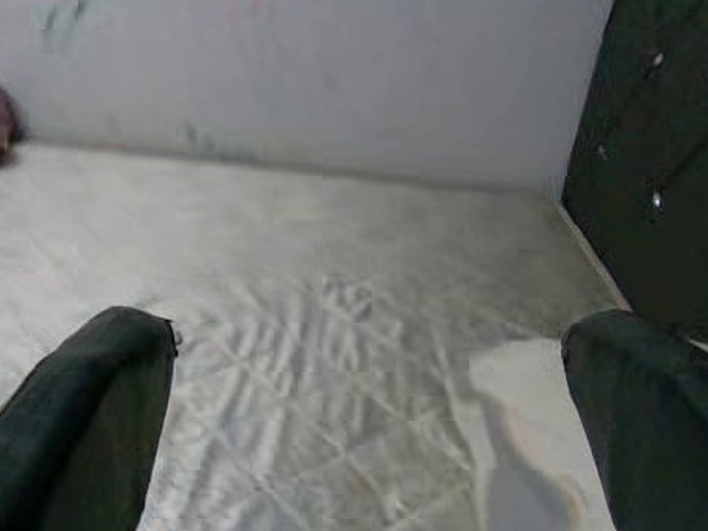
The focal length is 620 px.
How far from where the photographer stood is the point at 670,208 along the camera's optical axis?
90.2 cm

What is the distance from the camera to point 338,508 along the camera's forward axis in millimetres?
589

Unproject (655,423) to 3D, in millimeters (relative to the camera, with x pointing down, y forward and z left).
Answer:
(20, 79, -38)

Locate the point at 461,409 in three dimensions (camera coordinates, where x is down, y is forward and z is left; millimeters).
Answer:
(153, 660, -112)

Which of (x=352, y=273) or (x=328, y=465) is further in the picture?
(x=352, y=273)

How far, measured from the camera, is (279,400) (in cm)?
71.8

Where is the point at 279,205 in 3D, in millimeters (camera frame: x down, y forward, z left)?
(-116, 1220, 149)

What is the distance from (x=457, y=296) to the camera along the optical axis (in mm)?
970

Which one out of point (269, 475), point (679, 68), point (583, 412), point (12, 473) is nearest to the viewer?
point (12, 473)

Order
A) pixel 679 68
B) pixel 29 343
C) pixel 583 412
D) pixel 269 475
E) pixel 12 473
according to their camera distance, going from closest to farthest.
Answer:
pixel 12 473
pixel 583 412
pixel 269 475
pixel 29 343
pixel 679 68

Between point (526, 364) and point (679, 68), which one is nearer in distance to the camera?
point (526, 364)

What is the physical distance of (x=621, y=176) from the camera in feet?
3.523

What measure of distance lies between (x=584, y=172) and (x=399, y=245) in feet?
1.375

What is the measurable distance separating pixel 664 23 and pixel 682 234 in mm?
352

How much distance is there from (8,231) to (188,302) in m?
0.392

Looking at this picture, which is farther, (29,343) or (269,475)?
(29,343)

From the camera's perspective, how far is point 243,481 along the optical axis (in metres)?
0.604

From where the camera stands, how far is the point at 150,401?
0.292 feet

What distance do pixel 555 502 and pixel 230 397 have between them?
386mm

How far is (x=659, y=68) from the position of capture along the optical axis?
0.988m

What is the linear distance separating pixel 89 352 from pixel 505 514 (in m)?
0.492

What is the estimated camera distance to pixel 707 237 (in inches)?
31.71

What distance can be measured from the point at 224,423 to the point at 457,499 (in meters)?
0.260
